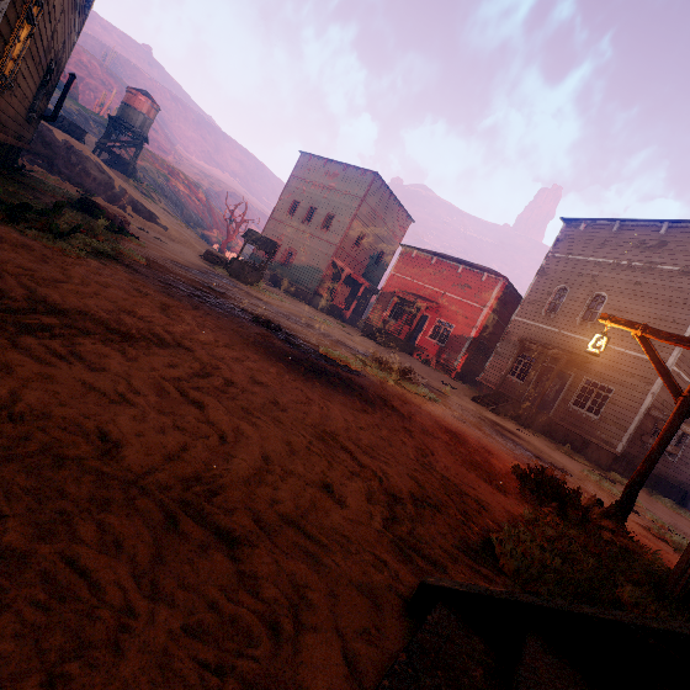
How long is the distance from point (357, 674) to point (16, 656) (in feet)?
3.49

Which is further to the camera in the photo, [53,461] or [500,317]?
[500,317]

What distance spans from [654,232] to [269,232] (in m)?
26.3

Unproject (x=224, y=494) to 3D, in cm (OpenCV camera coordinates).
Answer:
(-62, 77, 206)

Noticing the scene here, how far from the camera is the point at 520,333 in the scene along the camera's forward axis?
70.9 ft

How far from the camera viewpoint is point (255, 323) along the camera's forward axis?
26.6 ft

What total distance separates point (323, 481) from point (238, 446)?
24.8 inches

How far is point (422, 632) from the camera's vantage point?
1546 mm

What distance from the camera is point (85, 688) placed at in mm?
991

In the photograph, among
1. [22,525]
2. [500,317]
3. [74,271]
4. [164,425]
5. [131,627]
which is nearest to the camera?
[131,627]

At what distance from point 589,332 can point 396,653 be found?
20.5 metres

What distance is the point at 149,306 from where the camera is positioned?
16.7 feet

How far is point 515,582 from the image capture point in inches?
109

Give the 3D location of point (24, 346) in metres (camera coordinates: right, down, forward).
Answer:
(-2.03, 0.01, 2.50)

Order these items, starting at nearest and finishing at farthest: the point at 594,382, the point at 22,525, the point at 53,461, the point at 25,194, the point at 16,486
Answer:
the point at 22,525 → the point at 16,486 → the point at 53,461 → the point at 25,194 → the point at 594,382

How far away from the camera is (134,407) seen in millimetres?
2440

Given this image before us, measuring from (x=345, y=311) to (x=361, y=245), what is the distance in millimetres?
5689

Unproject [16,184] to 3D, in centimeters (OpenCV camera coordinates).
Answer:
(-774, -380, 926)

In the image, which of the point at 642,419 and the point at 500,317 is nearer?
the point at 642,419

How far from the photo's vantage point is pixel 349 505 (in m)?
2.64

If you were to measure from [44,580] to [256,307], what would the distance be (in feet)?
33.2

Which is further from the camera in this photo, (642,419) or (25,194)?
(642,419)

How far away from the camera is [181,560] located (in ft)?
5.09
